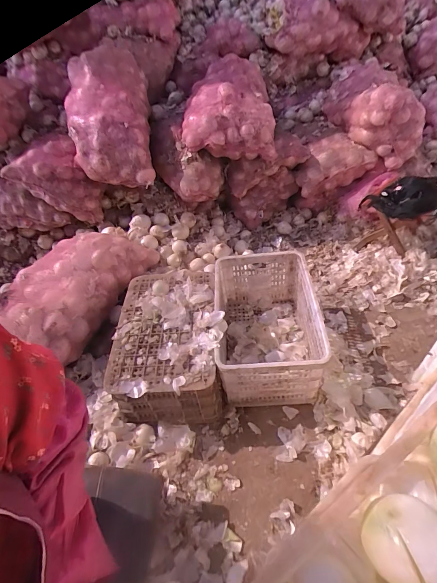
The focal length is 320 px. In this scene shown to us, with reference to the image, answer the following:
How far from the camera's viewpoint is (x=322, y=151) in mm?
1717

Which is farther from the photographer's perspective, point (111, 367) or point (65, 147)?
point (65, 147)

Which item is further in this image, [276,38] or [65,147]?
[276,38]

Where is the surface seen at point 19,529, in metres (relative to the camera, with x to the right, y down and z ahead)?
(-0.143, 0.171, 0.229)

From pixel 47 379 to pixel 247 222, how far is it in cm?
163.1

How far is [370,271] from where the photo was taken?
4.966 feet

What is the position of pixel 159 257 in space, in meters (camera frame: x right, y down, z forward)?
(-0.283, -0.161, 1.515)

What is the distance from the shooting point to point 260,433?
1.109 metres

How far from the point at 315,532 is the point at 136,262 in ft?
4.157

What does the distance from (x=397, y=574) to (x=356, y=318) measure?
4.073 feet

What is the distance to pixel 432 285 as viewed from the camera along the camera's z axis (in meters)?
1.441

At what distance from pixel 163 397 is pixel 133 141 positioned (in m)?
1.040

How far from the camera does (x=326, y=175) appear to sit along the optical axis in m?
1.734

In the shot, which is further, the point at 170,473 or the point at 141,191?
the point at 141,191

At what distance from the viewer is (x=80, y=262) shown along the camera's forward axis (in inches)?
49.50

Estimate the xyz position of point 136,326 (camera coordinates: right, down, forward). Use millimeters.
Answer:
(-290, 125, 1117)

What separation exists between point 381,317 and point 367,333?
114 mm

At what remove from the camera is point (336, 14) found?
6.494ft

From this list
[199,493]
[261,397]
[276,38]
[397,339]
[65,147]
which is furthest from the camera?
[276,38]

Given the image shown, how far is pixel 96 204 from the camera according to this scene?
154.5cm

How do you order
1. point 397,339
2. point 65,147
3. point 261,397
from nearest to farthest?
point 261,397
point 397,339
point 65,147

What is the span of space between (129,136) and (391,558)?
1.456m

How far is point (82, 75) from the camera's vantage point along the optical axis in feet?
4.113
